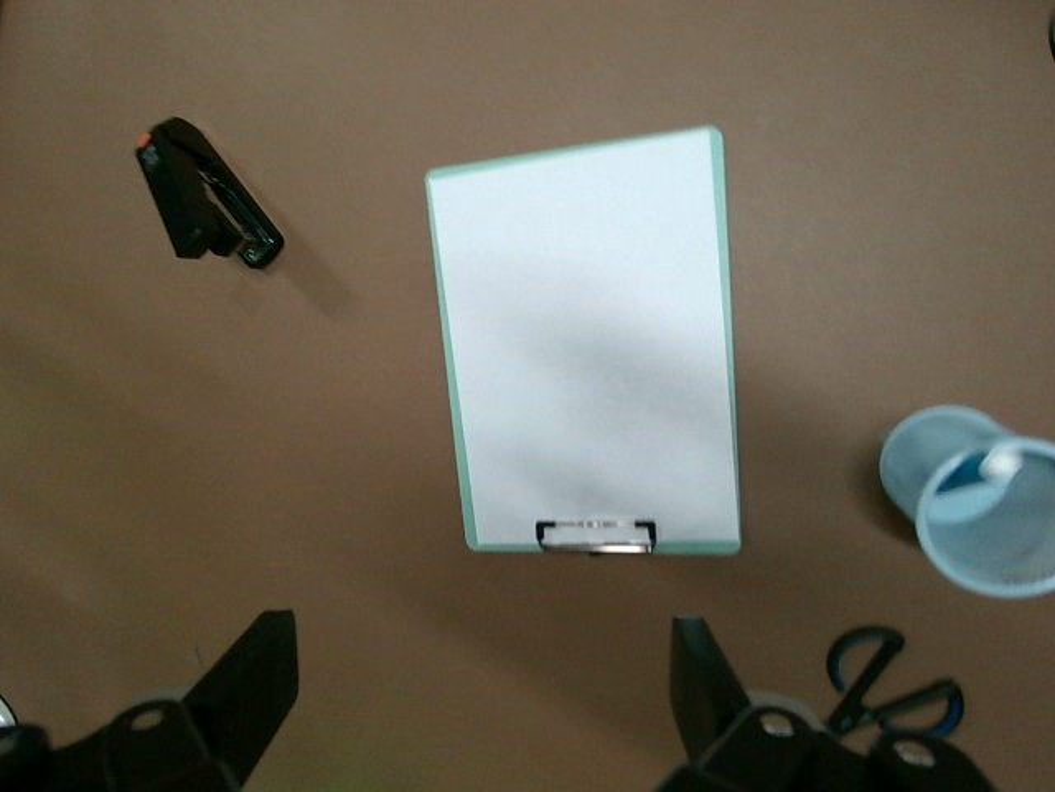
Input: Suppose the cup gets flicked horizontally so it leaves the picture as soon as possible. Does it go left or right?
Output: Right
Input: Would the cup be left of centre in a horizontally flipped copy of this image?
Output: Yes
Input: Seen through the front of a slide of this image, which side holds the scissors, right or left?
Output: Right
